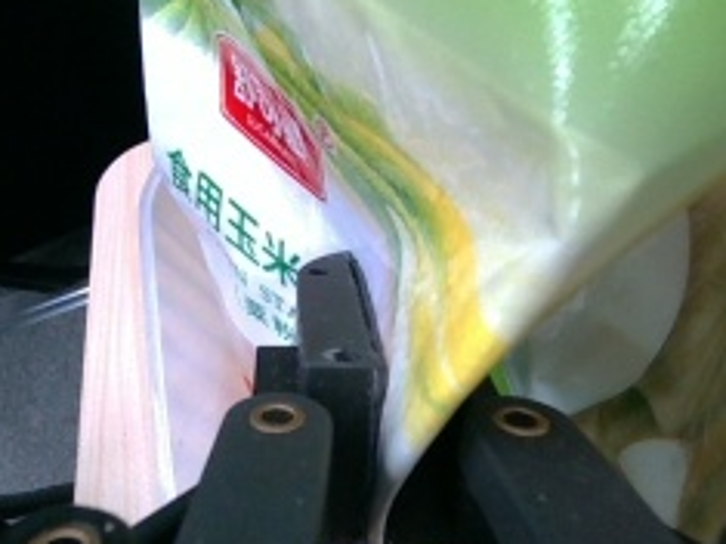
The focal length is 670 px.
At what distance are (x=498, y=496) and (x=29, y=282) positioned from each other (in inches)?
51.19

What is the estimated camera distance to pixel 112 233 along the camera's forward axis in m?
0.32

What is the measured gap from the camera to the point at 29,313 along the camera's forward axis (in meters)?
1.23

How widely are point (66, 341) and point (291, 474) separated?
48.29 inches

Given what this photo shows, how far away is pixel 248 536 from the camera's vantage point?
0.05 meters

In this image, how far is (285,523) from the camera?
0.06 metres

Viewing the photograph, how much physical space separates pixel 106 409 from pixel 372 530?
210 millimetres

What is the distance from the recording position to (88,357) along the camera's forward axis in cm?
28.0

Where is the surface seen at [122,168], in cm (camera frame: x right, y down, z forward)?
(-12.7, -5.5, 34.2)

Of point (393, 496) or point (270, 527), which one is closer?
point (270, 527)

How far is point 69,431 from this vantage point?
105.1 centimetres

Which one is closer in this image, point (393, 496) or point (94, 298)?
point (393, 496)

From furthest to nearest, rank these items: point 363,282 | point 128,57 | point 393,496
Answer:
point 128,57 > point 363,282 > point 393,496

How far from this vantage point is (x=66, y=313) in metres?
1.20

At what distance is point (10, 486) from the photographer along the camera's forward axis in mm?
1016

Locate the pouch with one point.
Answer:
[569, 47]

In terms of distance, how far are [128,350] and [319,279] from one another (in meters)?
0.20

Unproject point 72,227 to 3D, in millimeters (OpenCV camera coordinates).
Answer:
(-489, -75, 1083)
